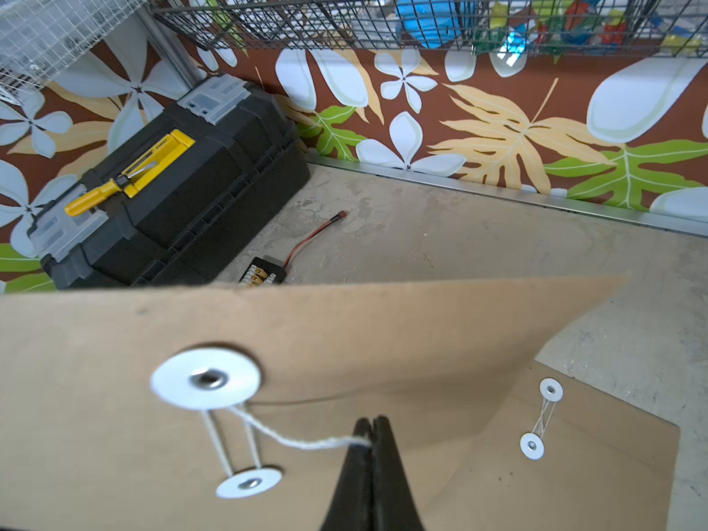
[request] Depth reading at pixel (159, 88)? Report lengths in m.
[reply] Looks like 0.627 metres.
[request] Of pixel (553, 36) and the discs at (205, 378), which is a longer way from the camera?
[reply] Pixel (553, 36) is the more distant one.
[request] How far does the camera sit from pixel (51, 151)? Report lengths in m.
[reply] 0.515 metres.
